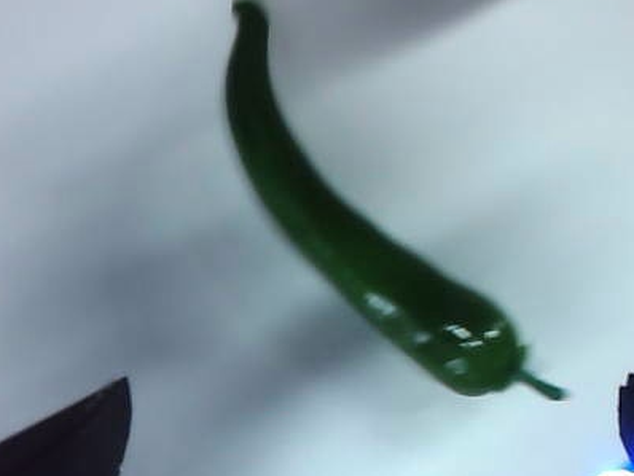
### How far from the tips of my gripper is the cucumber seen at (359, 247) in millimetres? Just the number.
104

